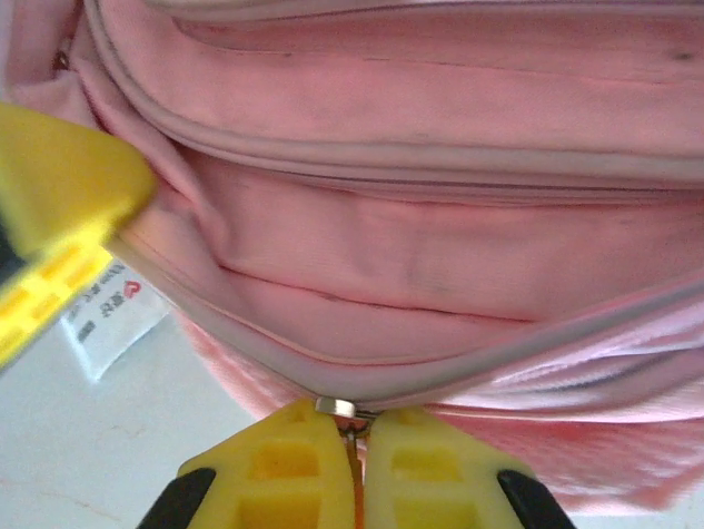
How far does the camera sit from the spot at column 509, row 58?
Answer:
Roughly 11.5 cm
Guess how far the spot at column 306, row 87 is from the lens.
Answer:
Roughly 12.6 cm
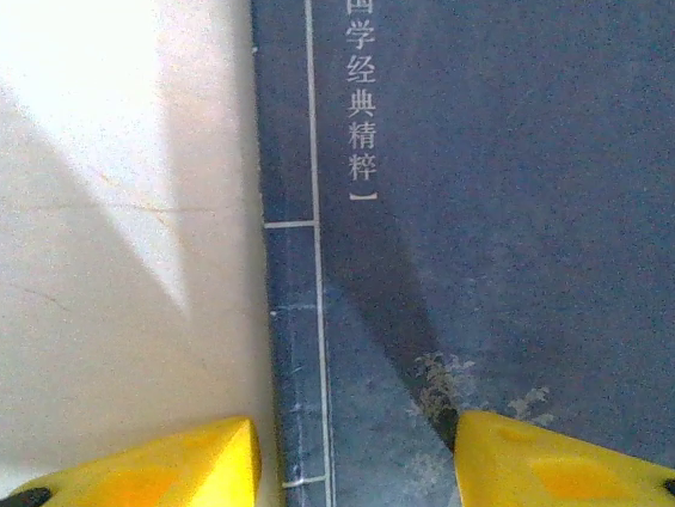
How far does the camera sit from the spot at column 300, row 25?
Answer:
Roughly 7.4 cm
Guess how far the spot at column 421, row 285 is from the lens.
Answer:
Roughly 8.7 cm
